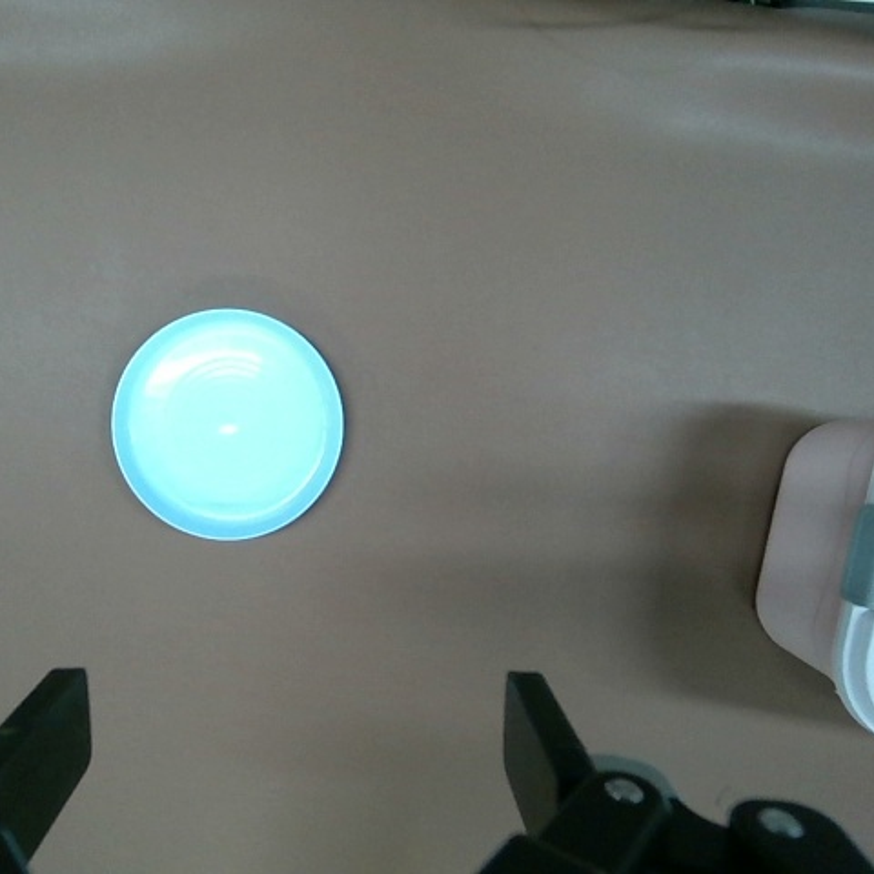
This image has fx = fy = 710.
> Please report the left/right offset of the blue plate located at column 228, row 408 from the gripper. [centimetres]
left 8.2
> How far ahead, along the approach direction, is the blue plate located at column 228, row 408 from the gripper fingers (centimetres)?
42.0
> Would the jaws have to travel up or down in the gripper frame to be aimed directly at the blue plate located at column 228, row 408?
up
